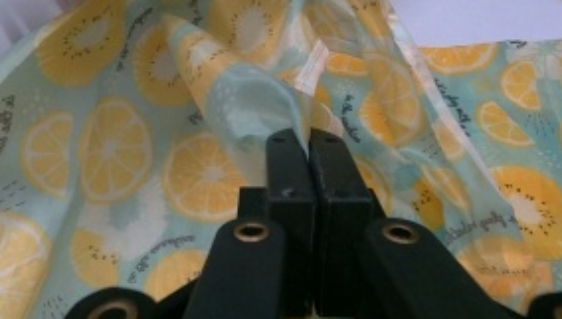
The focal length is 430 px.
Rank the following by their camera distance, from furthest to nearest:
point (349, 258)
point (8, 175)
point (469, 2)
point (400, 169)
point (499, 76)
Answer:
point (469, 2) → point (499, 76) → point (400, 169) → point (8, 175) → point (349, 258)

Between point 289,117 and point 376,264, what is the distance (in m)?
0.061

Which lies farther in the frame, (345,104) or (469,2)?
(469,2)

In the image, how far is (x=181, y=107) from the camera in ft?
0.685

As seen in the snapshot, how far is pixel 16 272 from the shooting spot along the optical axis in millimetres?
167

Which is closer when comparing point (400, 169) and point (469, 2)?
point (400, 169)

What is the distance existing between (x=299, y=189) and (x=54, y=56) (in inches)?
5.19

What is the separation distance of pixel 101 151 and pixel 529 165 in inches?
8.02

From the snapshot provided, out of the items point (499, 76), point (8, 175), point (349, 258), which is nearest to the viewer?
point (349, 258)

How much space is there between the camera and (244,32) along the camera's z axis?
185 mm

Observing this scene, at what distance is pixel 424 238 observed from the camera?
71 mm

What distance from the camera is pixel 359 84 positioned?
0.240 metres

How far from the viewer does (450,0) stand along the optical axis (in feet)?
1.020

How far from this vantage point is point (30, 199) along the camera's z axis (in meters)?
0.175

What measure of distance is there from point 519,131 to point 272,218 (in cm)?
19.7

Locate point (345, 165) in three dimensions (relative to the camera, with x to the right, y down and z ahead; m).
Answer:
(0.013, 0.001, 0.089)

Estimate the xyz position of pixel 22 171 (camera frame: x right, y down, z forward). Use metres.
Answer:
(-0.105, 0.005, 0.170)

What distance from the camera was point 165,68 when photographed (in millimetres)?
193

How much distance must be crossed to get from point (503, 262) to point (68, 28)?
190 mm

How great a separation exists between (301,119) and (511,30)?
0.781 ft

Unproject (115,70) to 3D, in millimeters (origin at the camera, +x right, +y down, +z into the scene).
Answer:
(-73, -39, 184)

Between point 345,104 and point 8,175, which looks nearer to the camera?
point 8,175

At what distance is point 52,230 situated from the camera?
0.582ft
